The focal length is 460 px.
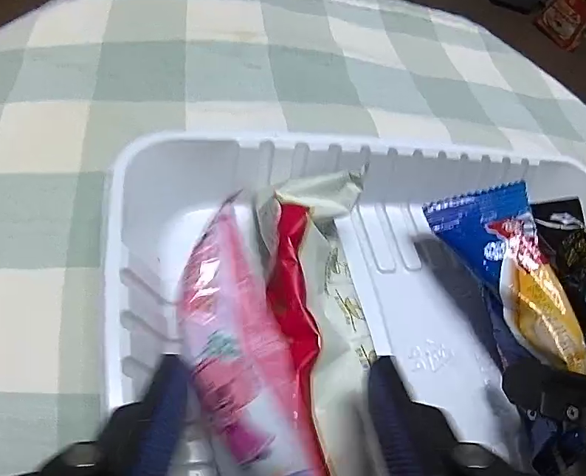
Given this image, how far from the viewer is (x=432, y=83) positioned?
31.1 cm

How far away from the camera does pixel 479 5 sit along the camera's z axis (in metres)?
1.745

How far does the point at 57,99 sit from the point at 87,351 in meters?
0.147

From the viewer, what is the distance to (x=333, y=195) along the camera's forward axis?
0.557 ft

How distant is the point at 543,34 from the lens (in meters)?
1.787

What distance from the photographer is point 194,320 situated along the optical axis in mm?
135

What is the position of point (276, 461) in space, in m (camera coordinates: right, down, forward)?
(-0.004, 0.060, 0.112)

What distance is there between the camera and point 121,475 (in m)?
0.068

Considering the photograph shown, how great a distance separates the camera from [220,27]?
0.278 metres

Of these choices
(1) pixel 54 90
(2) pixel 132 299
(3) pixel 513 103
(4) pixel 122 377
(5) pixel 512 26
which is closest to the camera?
(4) pixel 122 377

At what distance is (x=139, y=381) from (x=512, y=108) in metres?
0.325

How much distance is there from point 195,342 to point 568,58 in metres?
2.224

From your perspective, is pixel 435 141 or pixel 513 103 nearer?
pixel 435 141

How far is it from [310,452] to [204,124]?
6.81 inches

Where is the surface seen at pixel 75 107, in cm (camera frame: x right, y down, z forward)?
(-11.7, -7.2, 22.0)

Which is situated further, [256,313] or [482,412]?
[482,412]

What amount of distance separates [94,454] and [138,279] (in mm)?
85

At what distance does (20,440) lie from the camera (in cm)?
12.8

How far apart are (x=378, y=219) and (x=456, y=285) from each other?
0.049 meters

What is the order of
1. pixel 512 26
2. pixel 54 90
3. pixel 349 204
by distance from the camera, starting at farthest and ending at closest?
pixel 512 26 > pixel 54 90 > pixel 349 204

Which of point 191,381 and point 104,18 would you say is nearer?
point 191,381

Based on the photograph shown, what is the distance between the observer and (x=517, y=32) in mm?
1689

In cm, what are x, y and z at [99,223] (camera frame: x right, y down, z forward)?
(-8.4, -0.7, 18.6)
